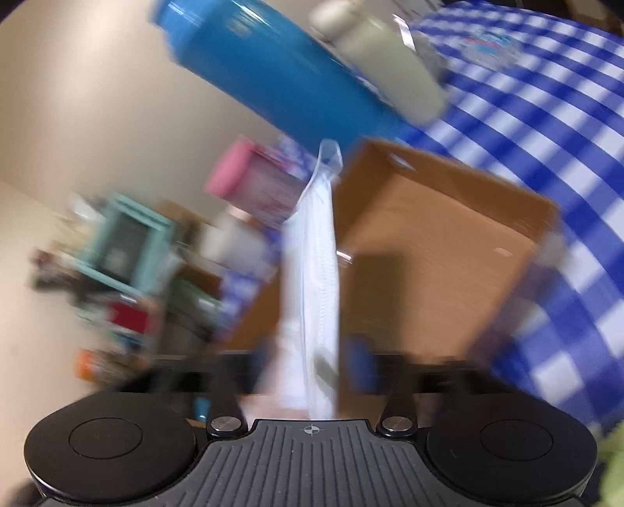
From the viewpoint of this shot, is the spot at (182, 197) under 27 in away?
no
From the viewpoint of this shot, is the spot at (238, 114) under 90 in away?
yes
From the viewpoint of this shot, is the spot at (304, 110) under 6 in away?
no
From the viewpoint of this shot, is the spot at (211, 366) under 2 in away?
no
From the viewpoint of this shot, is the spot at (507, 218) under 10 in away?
yes
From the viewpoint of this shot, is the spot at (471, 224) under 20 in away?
yes
